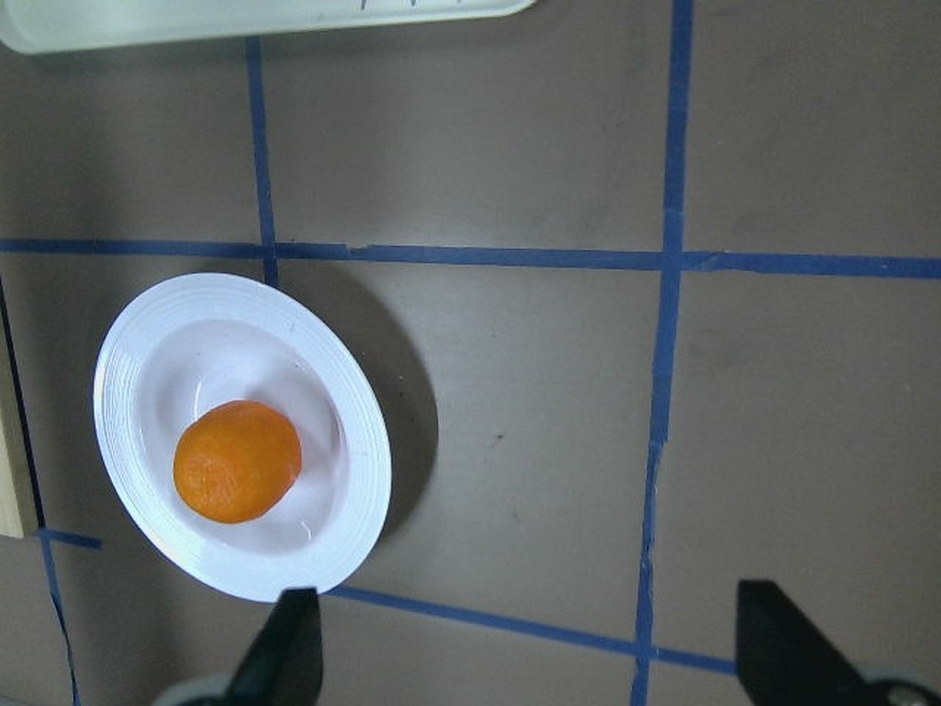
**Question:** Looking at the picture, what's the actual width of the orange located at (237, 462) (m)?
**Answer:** 0.077 m

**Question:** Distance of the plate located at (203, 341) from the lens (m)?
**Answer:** 0.442 m

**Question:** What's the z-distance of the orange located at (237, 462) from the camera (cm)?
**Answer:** 39.6 cm

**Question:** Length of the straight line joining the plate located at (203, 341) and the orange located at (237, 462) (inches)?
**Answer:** 3.6 in

